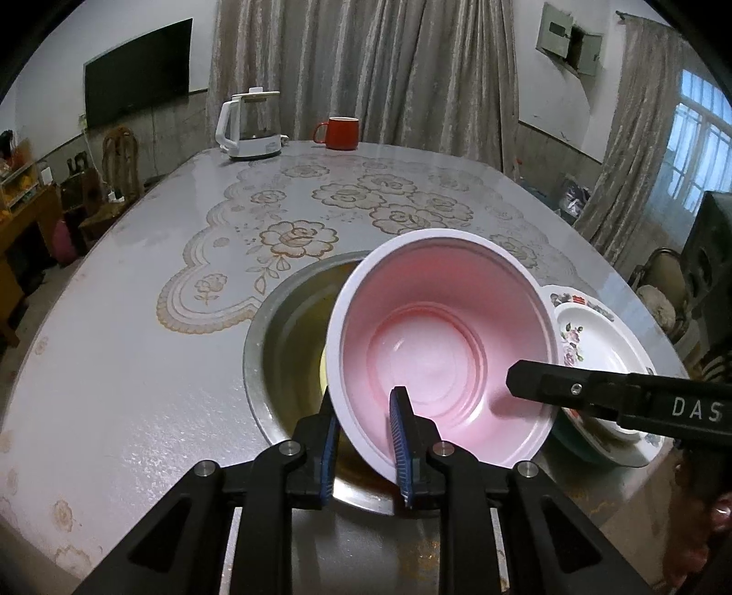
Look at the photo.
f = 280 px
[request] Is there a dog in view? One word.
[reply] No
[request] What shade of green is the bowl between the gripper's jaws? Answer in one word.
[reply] Pink
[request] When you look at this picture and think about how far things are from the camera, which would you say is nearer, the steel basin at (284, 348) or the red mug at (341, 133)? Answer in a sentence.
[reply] Of the steel basin at (284, 348) and the red mug at (341, 133), the camera is closer to the steel basin.
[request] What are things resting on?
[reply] They are on a long table with a pale, flower-patterned covering.
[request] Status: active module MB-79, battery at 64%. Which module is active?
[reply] The active module is MB-79.
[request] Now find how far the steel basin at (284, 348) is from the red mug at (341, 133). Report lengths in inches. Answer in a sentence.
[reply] Measured point to point, the red mug at (341, 133) and the steel basin at (284, 348) are 26.4 in apart.
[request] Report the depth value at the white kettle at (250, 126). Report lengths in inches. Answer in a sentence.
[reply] The white kettle at (250, 126) has a depth from the camera of 19.6 in.
